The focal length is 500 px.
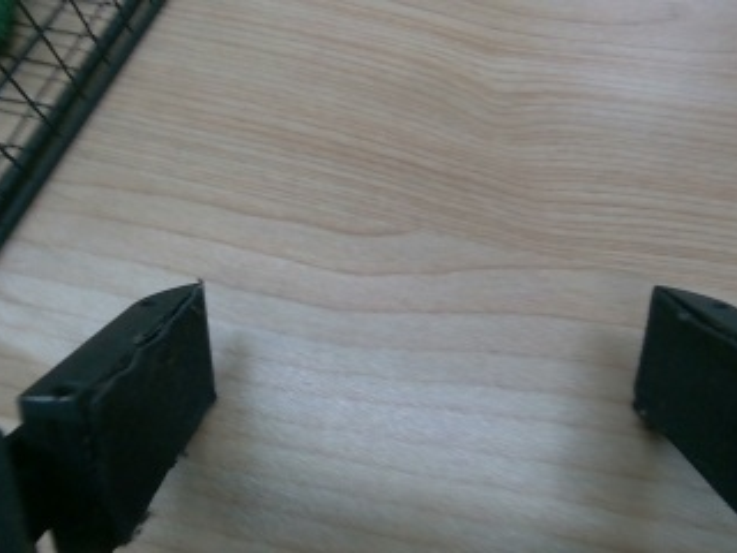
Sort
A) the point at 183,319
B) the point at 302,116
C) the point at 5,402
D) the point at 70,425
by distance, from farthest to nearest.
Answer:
the point at 302,116 > the point at 5,402 > the point at 183,319 > the point at 70,425

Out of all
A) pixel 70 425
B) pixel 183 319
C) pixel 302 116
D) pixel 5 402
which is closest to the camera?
pixel 70 425

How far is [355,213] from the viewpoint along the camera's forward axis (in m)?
0.119

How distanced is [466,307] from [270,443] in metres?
0.049

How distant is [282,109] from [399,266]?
5.5cm

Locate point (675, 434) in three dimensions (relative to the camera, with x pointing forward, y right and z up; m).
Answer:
(0.077, 0.048, -0.025)

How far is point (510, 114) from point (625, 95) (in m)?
0.033

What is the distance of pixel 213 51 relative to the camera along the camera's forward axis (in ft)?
0.464

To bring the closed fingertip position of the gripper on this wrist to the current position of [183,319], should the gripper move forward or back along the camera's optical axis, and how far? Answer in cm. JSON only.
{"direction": "back", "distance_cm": 3.5}

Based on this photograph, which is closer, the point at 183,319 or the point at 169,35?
the point at 183,319

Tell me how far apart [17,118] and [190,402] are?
0.101 meters

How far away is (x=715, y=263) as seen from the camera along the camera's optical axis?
4.42 inches

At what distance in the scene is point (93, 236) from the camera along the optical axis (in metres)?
0.117

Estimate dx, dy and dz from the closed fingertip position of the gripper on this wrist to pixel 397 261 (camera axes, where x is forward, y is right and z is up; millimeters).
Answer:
(1, -5, 10)

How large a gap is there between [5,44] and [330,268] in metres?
0.115

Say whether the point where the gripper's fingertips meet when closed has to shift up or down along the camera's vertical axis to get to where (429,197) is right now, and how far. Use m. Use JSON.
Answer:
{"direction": "up", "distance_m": 0.026}

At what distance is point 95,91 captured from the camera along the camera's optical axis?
133 mm

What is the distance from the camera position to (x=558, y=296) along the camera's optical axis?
0.359ft

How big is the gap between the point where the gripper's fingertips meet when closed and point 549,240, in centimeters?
3.4

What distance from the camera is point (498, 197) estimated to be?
12.0cm

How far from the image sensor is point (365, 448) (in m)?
0.097

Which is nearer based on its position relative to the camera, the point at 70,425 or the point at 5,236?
the point at 70,425

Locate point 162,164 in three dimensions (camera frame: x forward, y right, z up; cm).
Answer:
(12.5, -5.1, 2.8)

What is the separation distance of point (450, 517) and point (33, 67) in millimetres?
153

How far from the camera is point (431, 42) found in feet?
0.465

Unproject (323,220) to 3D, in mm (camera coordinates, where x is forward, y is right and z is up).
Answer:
(118, -10, 13)

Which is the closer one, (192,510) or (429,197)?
(192,510)
